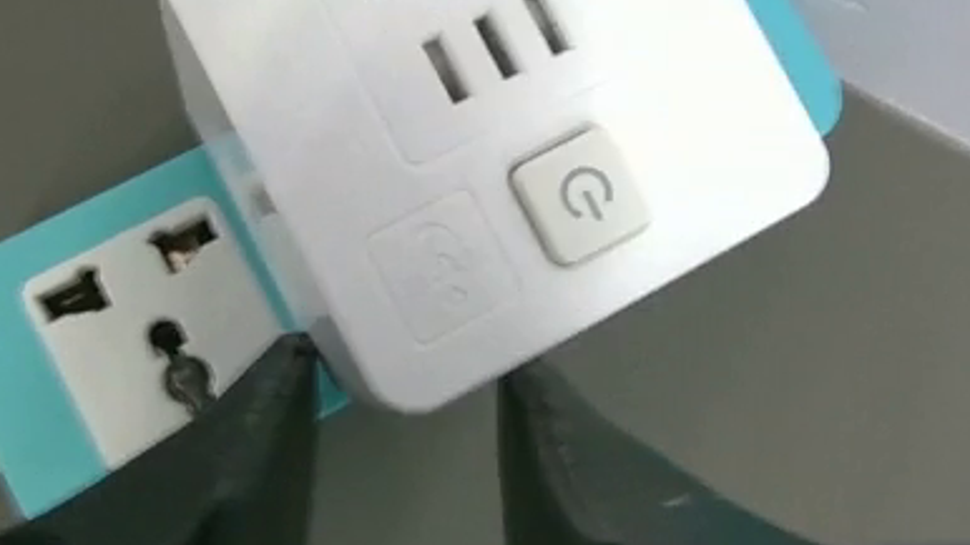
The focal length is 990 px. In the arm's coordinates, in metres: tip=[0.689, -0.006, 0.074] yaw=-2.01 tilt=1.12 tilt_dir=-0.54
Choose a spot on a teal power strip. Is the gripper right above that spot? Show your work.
Teal power strip: pixel (84, 357)
Spot straight below the gripper: (406, 358)
Offset right in the picture ≈ -0.049 m
Offset up in the picture ≈ 0.001 m
Picture right, in the arm's axes = (cos(yaw), sin(yaw)) = (cos(-2.01), sin(-2.01)) = (-0.425, -0.905)
Picture up, in the arm's axes = (-sin(yaw), cos(yaw)) = (0.905, -0.425)
Move = offset right · picture right + offset up · picture up = -0.049 · (-0.425, -0.905) + 0.001 · (0.905, -0.425) = (0.022, 0.044) m
Target = tip + move = (0.689, -0.006) + (0.022, 0.044) = (0.711, 0.038) m
Distance to move = √(0.022² + 0.044²) = 0.049 m
Lined up (within 0.02 m)? 0.049 ≥ 0.02, so no
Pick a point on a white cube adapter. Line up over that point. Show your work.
White cube adapter: pixel (488, 84)
Spot straight below the gripper: (406, 358)
Offset right in the picture ≈ 0.000 m
Offset up in the picture ≈ 0.024 m
Picture right, in the arm's axes = (cos(yaw), sin(yaw)) = (cos(-2.01), sin(-2.01)) = (-0.425, -0.905)
Picture up, in the arm's axes = (-sin(yaw), cos(yaw)) = (0.905, -0.425)
Move = offset right · picture right + offset up · picture up = 0.000 · (-0.425, -0.905) + 0.024 · (0.905, -0.425) = (0.022, -0.010) m
Target = tip + move = (0.689, -0.006) + (0.022, -0.010) = (0.711, -0.016) m
Distance to move = √(0.022² + (-0.010)²) = 0.024 m
Lined up before moving (within 0.02 m)? 0.024 ≥ 0.02, so no
